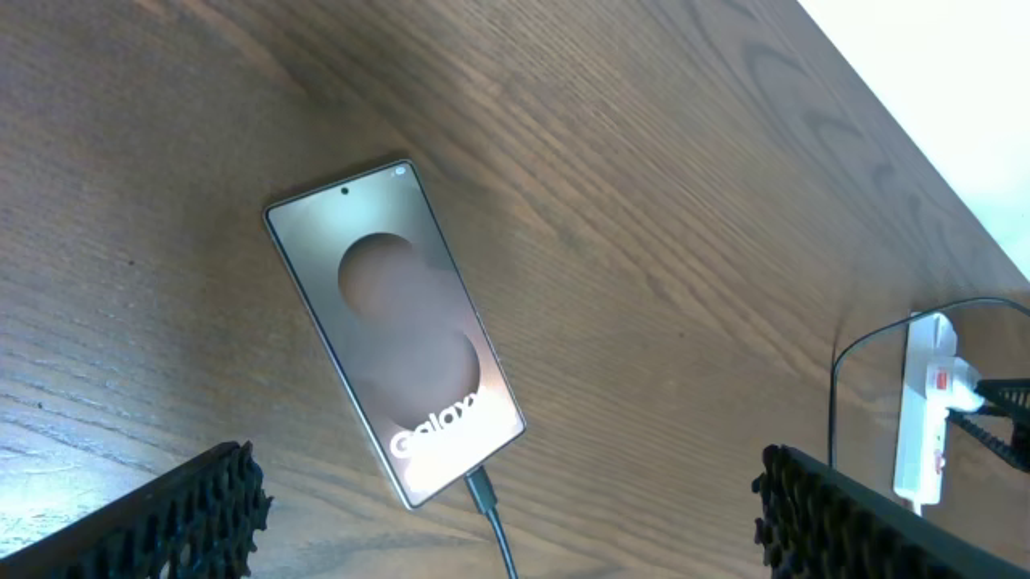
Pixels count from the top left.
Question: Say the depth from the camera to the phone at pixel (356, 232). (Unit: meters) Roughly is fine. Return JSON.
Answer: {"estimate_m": 0.25}

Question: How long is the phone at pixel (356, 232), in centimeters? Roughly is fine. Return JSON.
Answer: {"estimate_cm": 16}

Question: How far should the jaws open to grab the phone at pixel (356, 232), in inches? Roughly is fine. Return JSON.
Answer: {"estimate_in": 3}

